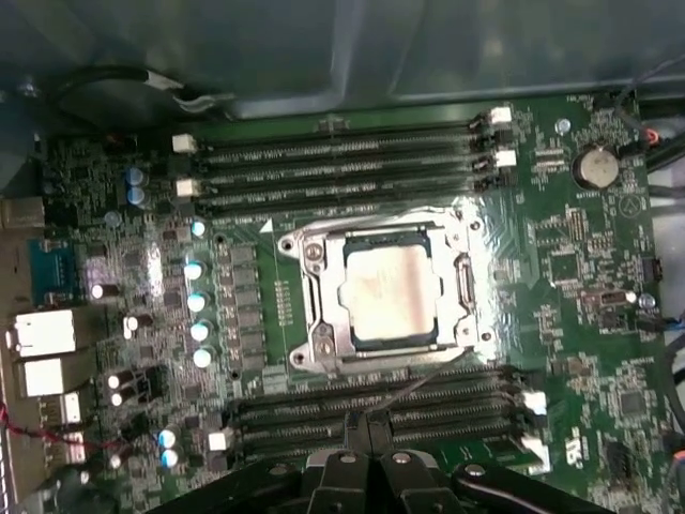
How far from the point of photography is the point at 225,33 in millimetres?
138

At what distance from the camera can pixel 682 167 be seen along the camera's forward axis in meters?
0.241

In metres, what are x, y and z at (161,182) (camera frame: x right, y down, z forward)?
(-0.088, -0.039, 0.205)

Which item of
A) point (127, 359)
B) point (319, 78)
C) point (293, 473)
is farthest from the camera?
point (127, 359)

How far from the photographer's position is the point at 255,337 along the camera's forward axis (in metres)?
0.202

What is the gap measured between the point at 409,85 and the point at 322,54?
0.169 feet

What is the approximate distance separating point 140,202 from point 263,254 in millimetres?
62

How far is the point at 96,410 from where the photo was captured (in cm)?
20.2

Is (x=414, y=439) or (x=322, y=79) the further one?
(x=414, y=439)

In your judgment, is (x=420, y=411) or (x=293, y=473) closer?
(x=293, y=473)

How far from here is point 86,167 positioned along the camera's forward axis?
0.204m

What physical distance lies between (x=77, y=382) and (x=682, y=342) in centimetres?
27.9

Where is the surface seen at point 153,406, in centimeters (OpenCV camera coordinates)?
(-9.1, 7.0, 20.5)

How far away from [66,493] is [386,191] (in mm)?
201

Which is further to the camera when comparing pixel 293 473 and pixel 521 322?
pixel 521 322

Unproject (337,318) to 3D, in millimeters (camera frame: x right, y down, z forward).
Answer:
(-2, 27, 204)

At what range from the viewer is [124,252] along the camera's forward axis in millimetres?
205

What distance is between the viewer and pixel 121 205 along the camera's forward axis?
0.205 meters

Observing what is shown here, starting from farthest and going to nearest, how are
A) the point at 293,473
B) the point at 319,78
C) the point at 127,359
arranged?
the point at 127,359
the point at 319,78
the point at 293,473

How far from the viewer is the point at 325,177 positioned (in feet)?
0.678

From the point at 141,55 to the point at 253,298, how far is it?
0.357 feet

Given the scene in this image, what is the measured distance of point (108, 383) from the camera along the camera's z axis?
20.2 cm

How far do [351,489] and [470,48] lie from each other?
0.159 meters
